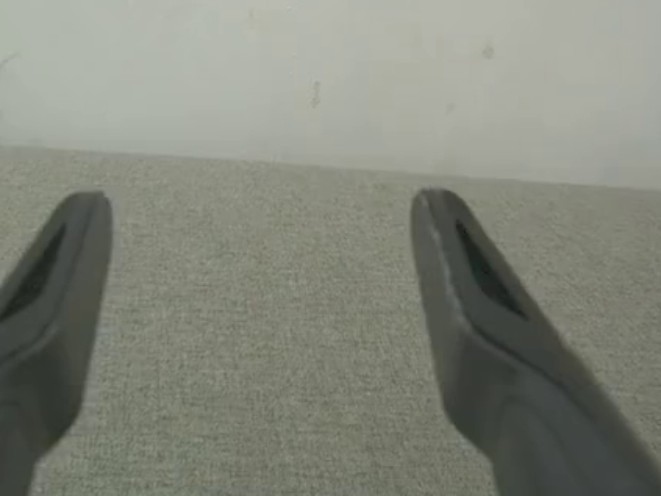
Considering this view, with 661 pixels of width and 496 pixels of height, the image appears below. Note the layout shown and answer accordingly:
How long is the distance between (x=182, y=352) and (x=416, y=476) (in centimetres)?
9.1

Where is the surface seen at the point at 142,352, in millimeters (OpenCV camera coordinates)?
(-68, 37, 287)

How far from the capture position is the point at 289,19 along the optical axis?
1.745 feet

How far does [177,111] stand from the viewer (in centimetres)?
56.4

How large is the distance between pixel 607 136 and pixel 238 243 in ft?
1.27

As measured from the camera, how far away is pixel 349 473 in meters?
0.26

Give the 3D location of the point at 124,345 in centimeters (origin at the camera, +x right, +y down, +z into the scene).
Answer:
(-7.5, 3.5, 28.8)

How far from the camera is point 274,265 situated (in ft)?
1.14

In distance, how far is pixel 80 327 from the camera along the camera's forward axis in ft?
0.30

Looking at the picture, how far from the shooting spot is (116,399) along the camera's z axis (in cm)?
26.6

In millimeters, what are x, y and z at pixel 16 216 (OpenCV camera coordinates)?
(-145, -14, 353)

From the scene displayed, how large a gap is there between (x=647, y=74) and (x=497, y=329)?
0.58m

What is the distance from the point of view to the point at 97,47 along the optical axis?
1.723ft

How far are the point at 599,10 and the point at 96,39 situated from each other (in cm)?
36.6

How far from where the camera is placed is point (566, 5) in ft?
1.81

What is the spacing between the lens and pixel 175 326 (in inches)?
11.88

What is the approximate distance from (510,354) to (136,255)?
27.6 centimetres

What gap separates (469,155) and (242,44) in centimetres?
20.4
